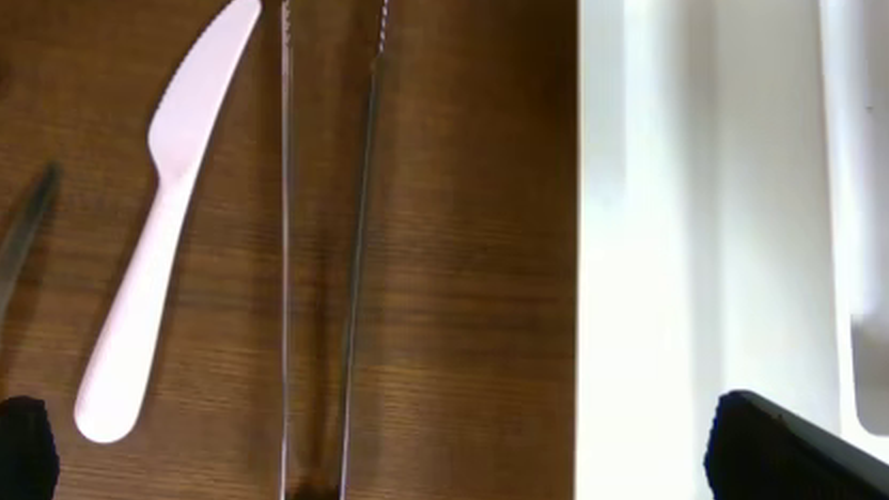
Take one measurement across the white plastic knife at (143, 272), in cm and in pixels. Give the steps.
Physical span ≈ 16.5 cm
Edges: (93, 441), (222, 9)
Span in the image = sqrt((222 - 93)^2 + (441 - 9)^2) = 451 px
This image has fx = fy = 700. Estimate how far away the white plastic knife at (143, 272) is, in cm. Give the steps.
Distance = focal length * physical span / span in the image = 700 * 16.5 / 451 = 25.6 cm
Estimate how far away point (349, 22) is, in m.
0.279
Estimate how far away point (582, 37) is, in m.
0.233
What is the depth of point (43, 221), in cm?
25.2
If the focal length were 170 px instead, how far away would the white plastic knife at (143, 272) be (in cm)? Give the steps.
Distance = focal length * physical span / span in the image = 170 * 16.5 / 451 = 6.2 cm
